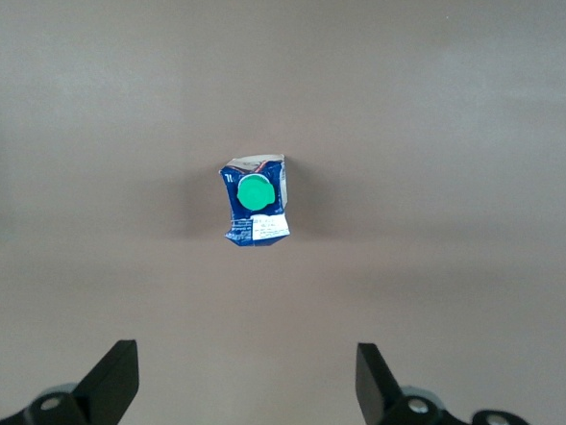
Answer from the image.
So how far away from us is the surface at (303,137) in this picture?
~20.9 inches
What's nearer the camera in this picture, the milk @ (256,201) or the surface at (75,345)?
the milk @ (256,201)
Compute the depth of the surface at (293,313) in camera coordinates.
~23.0 inches
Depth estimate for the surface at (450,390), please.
~24.2 inches
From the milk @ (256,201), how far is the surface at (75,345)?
~18.1 inches
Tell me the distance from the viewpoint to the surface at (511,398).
~24.4 inches
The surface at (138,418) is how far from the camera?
~24.4 inches
